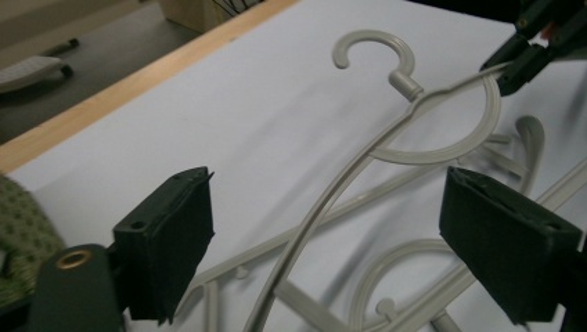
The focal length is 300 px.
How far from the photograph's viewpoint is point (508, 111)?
0.341 m

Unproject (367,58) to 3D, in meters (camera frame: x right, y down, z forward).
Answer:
(0.106, -0.155, 0.432)

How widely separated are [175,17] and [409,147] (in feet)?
6.431

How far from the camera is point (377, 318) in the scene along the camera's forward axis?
0.219 metres

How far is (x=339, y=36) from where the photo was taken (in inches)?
18.74

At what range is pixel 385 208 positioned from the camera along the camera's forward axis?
277mm

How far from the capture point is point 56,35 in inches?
44.87

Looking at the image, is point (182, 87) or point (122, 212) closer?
point (122, 212)

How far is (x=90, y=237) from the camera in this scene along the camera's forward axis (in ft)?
0.916

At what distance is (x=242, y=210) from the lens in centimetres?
28.7

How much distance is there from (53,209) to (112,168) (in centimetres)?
6.7

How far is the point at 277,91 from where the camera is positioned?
399 mm

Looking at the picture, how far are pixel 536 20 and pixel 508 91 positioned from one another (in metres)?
0.054

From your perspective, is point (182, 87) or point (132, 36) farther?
point (132, 36)

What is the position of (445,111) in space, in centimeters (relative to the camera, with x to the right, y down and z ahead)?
(17.8, -6.4, 35.2)

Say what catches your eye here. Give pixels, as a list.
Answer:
- bar (326,208)

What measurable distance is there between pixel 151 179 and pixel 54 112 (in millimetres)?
1444

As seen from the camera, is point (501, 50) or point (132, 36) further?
point (132, 36)
